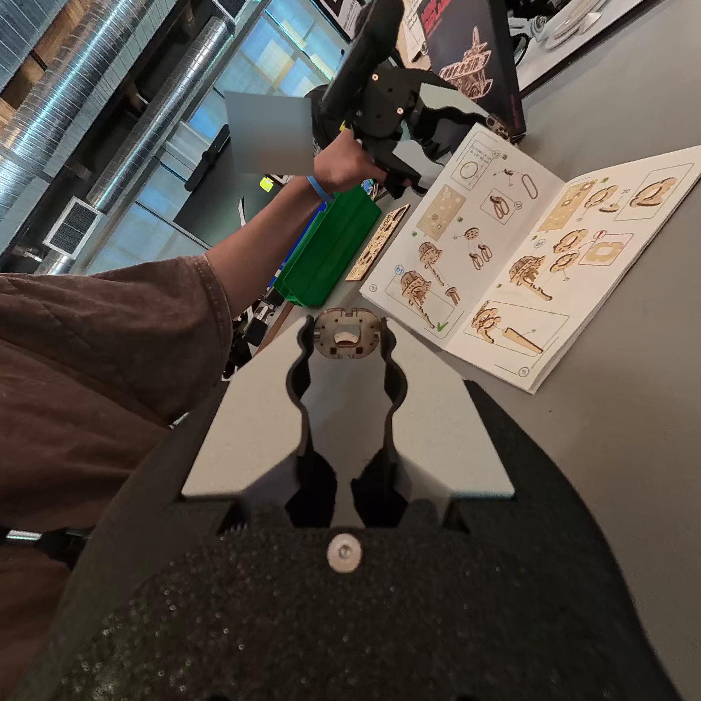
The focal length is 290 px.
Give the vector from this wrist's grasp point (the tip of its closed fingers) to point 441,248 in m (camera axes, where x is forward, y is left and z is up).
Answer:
(0.094, -0.077, 0.070)

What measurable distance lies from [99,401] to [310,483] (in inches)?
9.68

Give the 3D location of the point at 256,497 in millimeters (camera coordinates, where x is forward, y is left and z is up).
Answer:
(64, 20, -32)

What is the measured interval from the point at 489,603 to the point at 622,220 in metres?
0.228

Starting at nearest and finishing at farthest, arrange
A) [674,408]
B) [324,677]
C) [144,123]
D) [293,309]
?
[324,677] < [674,408] < [293,309] < [144,123]

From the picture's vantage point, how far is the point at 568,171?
0.802 ft

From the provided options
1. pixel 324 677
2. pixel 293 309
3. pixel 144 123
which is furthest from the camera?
pixel 144 123

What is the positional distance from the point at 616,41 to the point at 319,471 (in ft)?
1.683

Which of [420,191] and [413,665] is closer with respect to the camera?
[413,665]

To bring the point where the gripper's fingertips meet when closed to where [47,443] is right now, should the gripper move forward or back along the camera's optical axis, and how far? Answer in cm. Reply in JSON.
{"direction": "forward", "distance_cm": 11.0}

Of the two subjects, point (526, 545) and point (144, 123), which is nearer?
point (526, 545)

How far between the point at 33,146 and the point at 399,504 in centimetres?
398.8

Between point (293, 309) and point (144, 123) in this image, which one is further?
point (144, 123)

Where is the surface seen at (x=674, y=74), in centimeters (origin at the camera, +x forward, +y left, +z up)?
(20.8, -22.8, 19.5)

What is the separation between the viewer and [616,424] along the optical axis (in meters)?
0.131

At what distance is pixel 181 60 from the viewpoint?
3.842 m

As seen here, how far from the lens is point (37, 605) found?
19.9 centimetres

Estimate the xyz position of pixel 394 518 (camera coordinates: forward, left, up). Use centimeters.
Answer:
(19.9, -3.0, -11.4)

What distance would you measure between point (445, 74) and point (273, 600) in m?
0.508

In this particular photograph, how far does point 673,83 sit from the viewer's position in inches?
8.05

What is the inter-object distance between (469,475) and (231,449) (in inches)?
2.21

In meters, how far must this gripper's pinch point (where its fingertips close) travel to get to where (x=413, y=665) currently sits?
0.127

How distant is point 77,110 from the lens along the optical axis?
8.517ft

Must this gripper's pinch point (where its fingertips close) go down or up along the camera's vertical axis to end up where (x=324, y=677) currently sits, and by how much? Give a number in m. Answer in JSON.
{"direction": "down", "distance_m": 0.057}

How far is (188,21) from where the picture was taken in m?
3.872

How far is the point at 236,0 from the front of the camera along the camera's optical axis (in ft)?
12.618

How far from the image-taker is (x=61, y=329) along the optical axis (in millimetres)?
317
